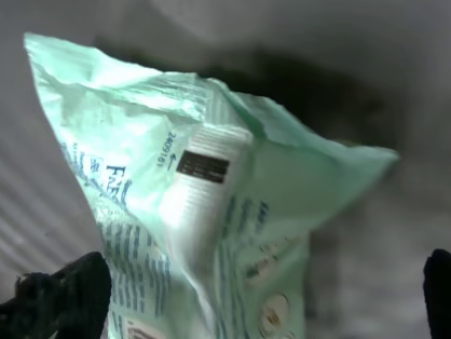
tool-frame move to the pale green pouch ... Left by 0 inches, up by 1 inch and back by 0 inches
